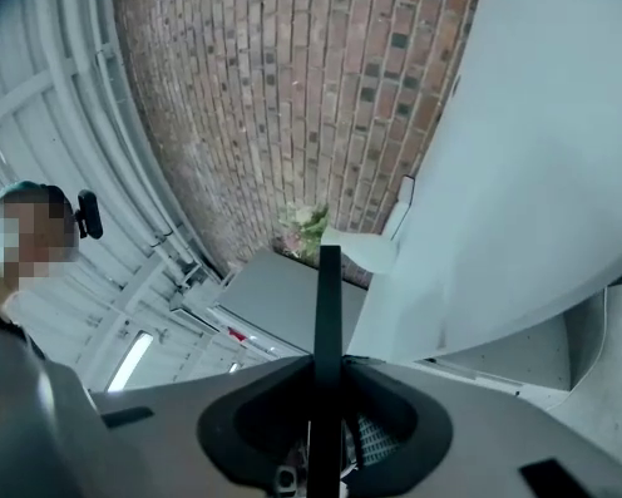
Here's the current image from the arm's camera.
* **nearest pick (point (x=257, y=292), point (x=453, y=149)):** point (x=453, y=149)
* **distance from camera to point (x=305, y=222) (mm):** 475
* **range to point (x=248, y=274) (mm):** 1207
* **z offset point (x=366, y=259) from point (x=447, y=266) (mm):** 287
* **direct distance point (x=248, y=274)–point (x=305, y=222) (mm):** 862
